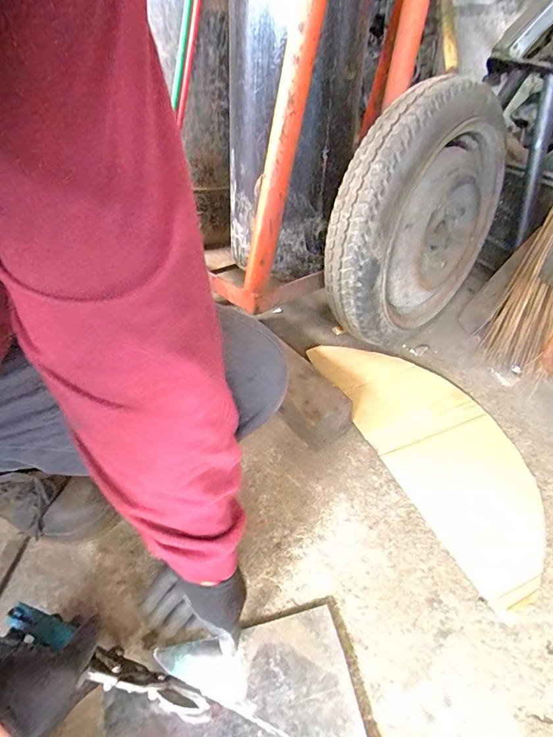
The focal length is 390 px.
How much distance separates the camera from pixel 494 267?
106.9 cm

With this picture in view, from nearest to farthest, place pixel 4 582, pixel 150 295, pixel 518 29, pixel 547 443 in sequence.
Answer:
1. pixel 150 295
2. pixel 4 582
3. pixel 547 443
4. pixel 518 29

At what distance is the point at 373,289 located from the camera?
0.687m

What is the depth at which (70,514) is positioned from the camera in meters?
0.572

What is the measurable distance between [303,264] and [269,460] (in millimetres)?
376

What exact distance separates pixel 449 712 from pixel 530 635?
5.46 inches

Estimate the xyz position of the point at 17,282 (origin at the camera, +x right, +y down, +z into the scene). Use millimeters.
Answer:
(-143, -48, 219)

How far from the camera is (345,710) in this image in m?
0.424

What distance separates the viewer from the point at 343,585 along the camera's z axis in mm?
530

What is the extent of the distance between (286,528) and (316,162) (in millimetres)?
607

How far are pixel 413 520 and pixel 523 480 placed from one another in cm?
20.0

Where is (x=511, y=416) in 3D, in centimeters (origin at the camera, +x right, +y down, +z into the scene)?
(43.9, 9.0, 73.9)

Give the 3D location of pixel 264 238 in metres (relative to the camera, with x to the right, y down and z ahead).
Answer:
(-0.020, -0.214, 0.650)

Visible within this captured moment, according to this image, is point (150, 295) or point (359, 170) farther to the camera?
point (359, 170)

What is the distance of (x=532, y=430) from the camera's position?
0.710 meters

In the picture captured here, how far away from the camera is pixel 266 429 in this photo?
73.1 cm

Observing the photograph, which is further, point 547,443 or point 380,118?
point 547,443

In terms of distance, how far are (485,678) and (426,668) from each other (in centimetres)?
6.4

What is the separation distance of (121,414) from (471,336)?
83.3 centimetres

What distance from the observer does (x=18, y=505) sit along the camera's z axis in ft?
1.785

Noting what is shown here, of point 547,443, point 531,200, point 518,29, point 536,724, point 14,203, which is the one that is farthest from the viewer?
point 518,29

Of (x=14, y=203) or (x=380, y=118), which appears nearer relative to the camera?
(x=14, y=203)

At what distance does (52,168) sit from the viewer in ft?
0.634
